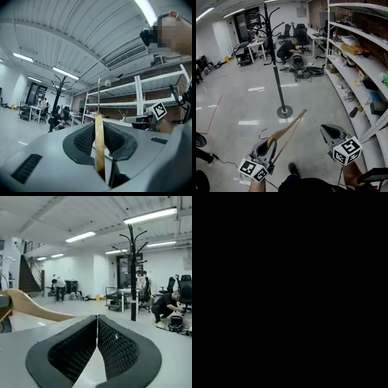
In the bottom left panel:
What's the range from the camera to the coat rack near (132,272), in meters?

Roughly 1.013 meters.

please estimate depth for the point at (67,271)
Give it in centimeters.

Approximately 556.1 centimeters.

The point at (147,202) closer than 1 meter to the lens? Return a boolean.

false

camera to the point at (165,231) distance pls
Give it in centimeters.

343.6 centimeters from the camera.

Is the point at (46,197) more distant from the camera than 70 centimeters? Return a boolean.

true

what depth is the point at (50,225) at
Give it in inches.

Depth: 117.6 inches.

